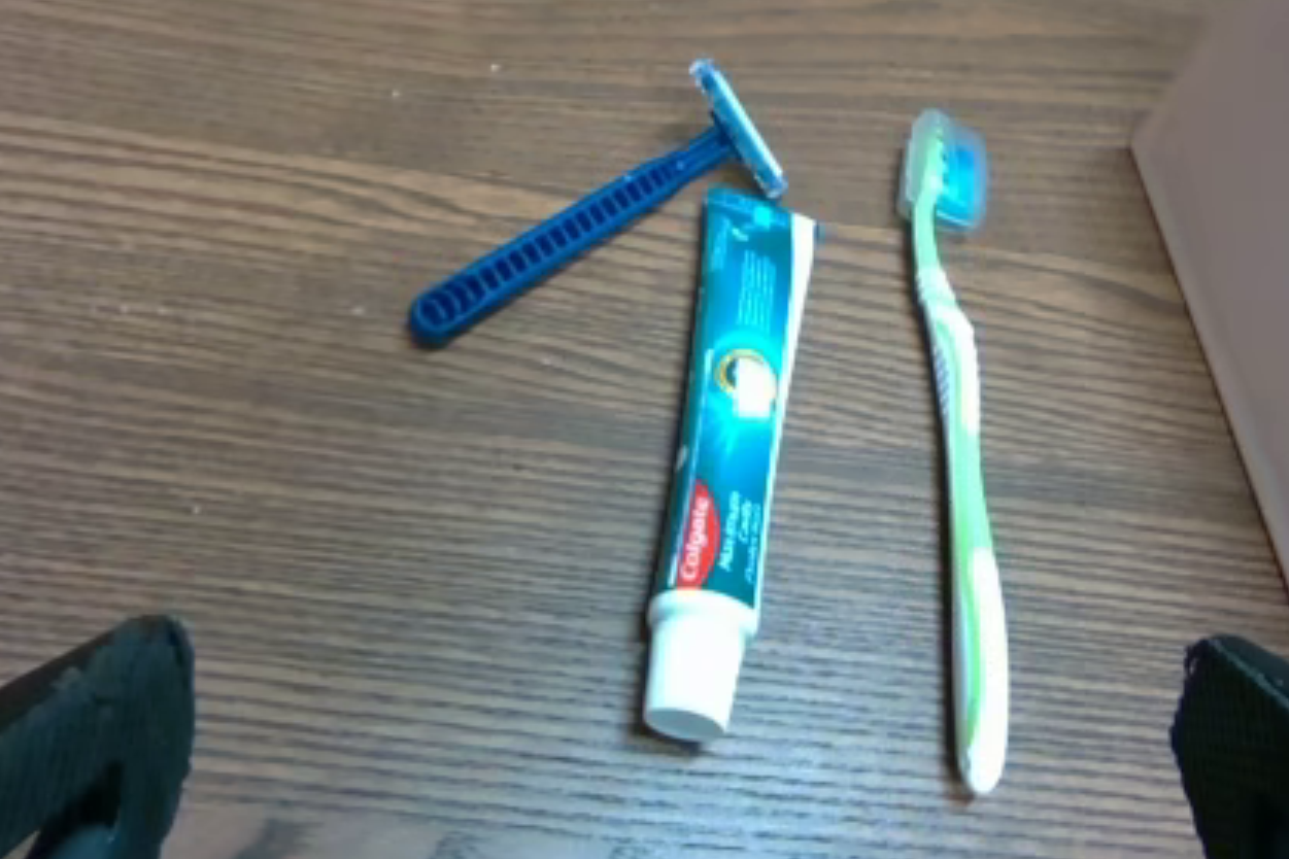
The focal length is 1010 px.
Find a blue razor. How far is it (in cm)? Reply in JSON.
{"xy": [520, 264], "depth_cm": 25.3}
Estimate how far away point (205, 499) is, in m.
0.210
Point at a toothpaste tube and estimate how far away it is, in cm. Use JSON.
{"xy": [755, 233], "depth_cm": 26.6}
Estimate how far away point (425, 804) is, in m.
0.183
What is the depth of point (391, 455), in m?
0.223
